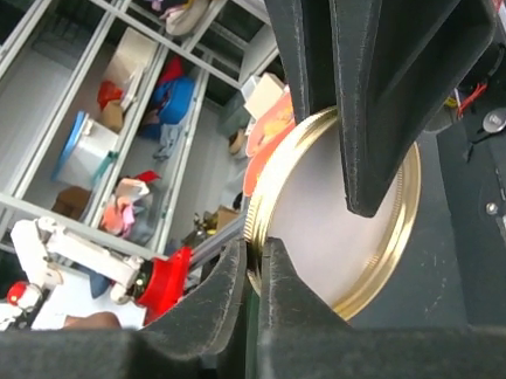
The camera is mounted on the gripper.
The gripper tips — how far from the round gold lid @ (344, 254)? About 5 centimeters straight-line.
